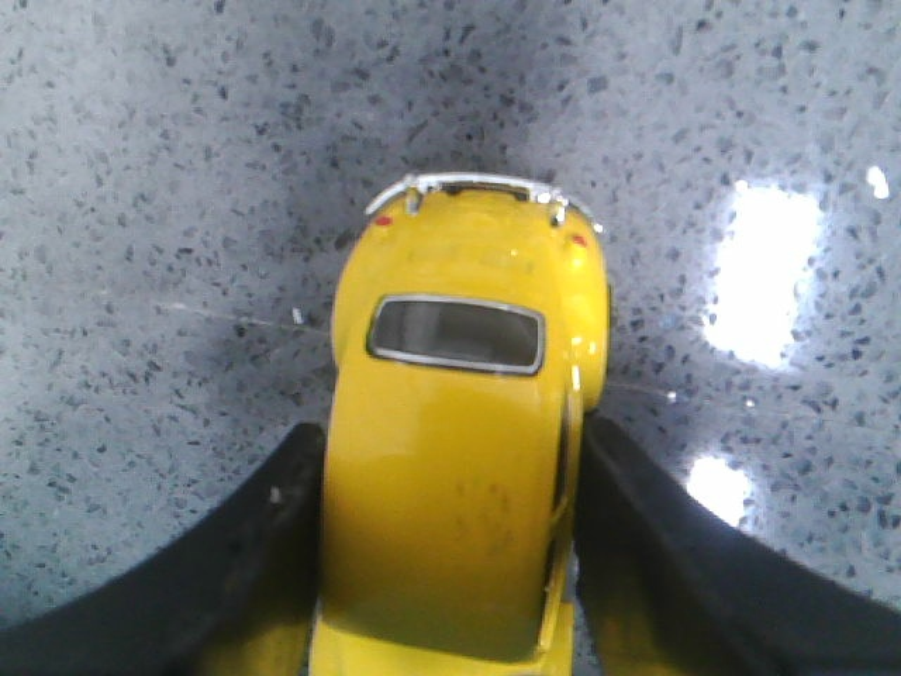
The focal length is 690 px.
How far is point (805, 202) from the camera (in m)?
0.118
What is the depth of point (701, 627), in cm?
7.0
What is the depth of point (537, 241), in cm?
10.9
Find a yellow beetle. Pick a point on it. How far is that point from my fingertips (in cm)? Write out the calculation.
Where the fingertips would meet: at (448, 507), depth ≈ 11.6 cm
Yellow beetle: at (470, 330), depth ≈ 9.9 cm
Ahead = object depth - fingertip depth = 9.9 - 11.6 = -1.7 cm
Right of the fingertips ≈ 0.3 cm
Down from the fingertips ≈ -3.0 cm
Total distance = √(ahead² + right² + down²) = √((-1.7)² + 0.3² + (-3.0)²) = 3.5 cm
